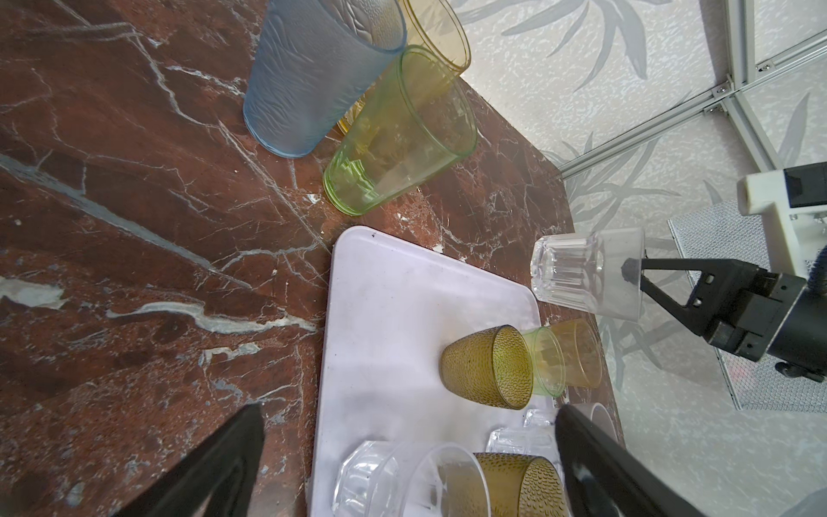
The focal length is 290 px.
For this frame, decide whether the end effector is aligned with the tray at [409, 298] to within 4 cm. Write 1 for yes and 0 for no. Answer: 0
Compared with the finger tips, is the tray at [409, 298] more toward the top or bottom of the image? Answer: The tray at [409, 298] is closer to the top edge than the finger tips.
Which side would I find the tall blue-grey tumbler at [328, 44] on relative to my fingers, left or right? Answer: Left!
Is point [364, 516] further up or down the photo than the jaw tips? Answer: Point [364, 516] is further down in the photo.
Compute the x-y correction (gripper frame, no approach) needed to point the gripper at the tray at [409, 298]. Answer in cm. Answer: It's 0.2 cm to the left and 9.7 cm down in the gripper's frame.
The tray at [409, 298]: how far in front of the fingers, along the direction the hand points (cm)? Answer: Approximately 20.8 cm.
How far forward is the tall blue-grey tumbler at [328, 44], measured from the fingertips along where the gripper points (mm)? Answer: 144 mm or so.
